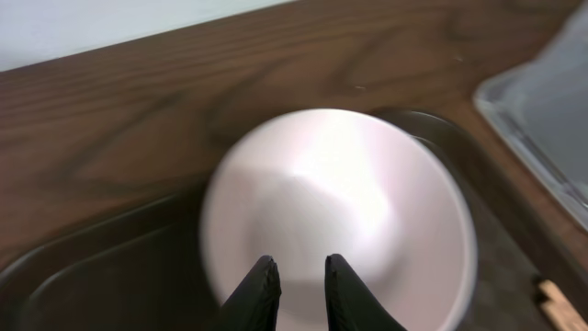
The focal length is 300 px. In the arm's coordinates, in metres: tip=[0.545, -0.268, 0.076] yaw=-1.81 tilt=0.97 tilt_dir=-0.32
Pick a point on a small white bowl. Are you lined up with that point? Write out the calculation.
Small white bowl: at (329, 187)
Where the gripper would land if lowered vertically: (279, 293)
Offset right in the image ~ 0.025 m
Offset up in the image ~ 0.055 m
Image right, in the arm's axes = (cos(yaw), sin(yaw)) = (cos(-1.81), sin(-1.81)) = (-0.237, -0.972)
Image up, in the arm's axes = (-sin(yaw), cos(yaw)) = (0.972, -0.237)
Move = offset right * image right + offset up * image up = 0.025 * (-0.237, -0.972) + 0.055 * (0.972, -0.237) = (0.048, -0.037) m
Goal = tip + move = (0.545, -0.268) + (0.048, -0.037) = (0.593, -0.305) m
Length of the move = sqrt(0.048**2 + (-0.037)**2) = 0.061 m
Lined up (within 0.02 m)? 0.061 >= 0.02, so no
